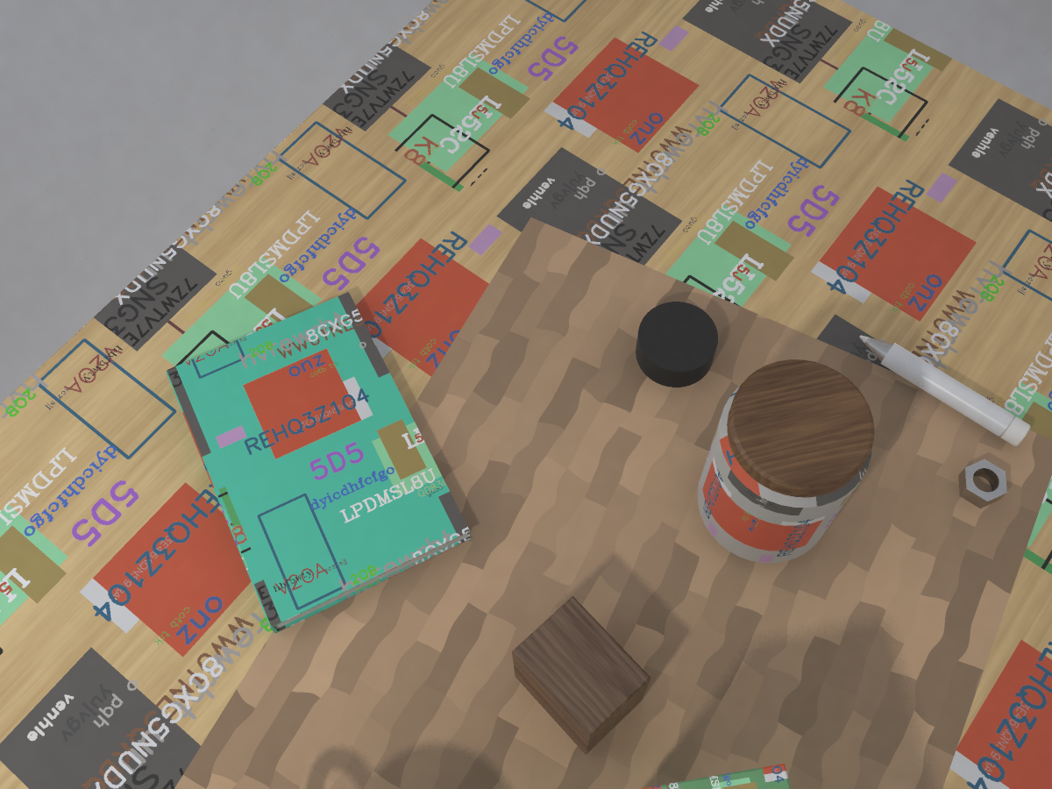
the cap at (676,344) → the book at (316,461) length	253 mm.
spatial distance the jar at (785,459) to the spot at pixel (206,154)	1568 mm.
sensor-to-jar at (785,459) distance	607 mm.
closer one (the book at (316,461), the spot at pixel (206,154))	The book at (316,461).
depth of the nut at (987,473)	731 mm.
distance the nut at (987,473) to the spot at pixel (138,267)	1477 mm.
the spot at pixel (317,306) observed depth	786 mm.
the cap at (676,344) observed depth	757 mm.
